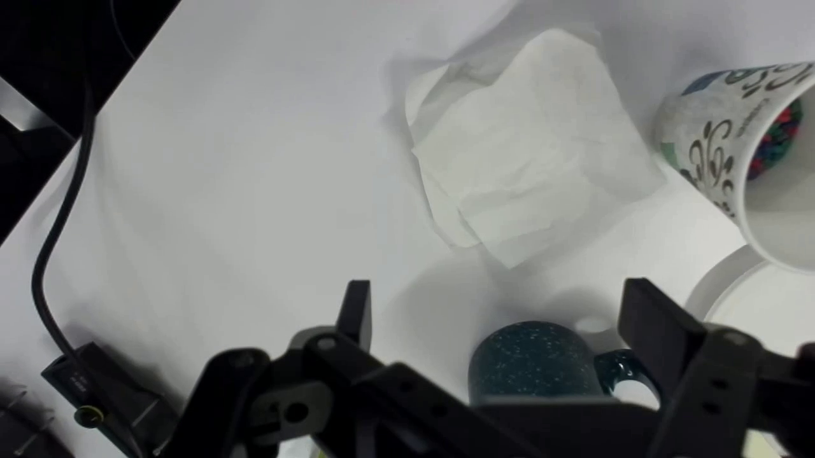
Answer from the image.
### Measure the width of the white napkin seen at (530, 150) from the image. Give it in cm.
~12.9 cm

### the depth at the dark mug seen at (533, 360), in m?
~0.287 m

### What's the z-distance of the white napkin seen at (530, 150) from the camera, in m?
~0.293 m

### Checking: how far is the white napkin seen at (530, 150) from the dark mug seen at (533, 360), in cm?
~13.0 cm

